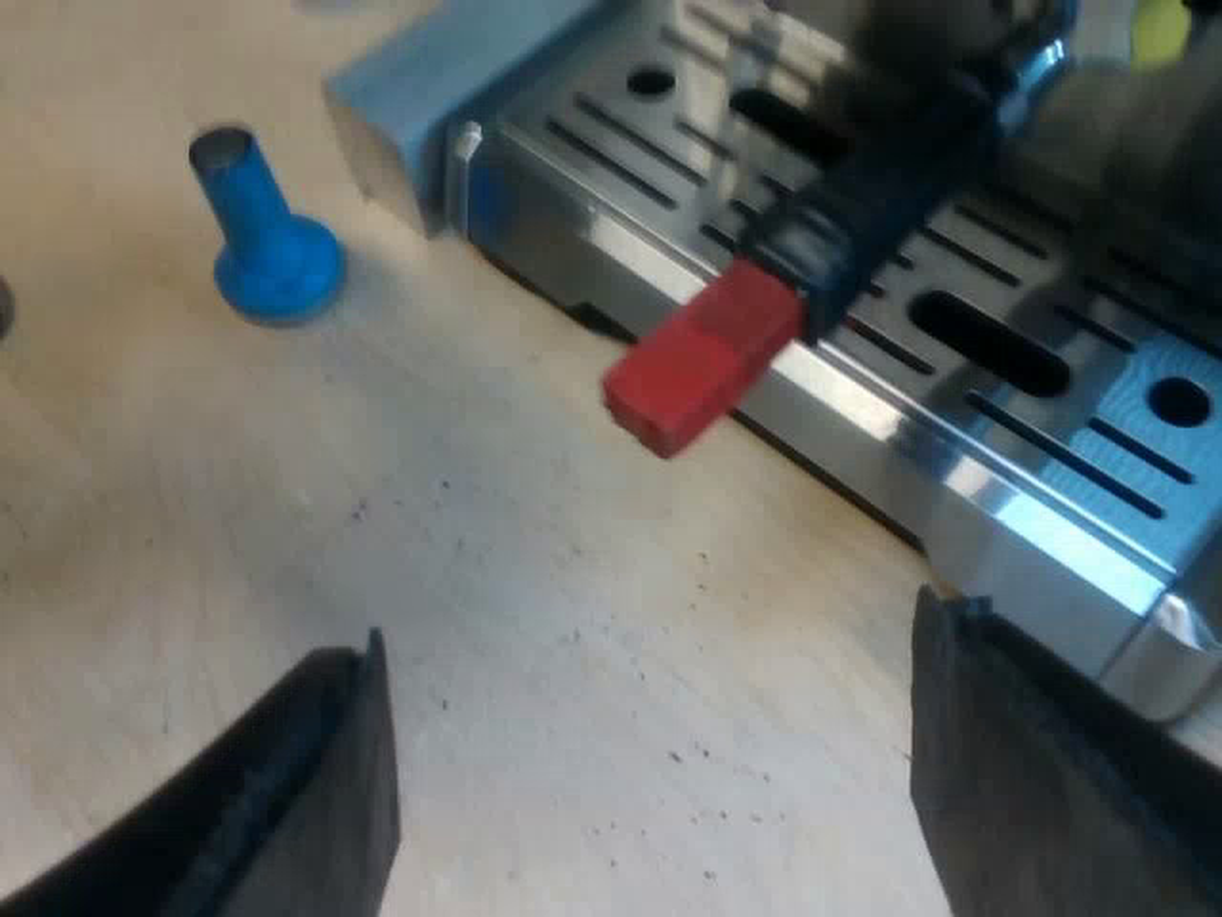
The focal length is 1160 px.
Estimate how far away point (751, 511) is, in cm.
41.9
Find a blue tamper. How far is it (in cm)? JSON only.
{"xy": [258, 230], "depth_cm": 44.4}
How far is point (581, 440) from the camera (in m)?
0.440
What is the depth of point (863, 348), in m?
0.386
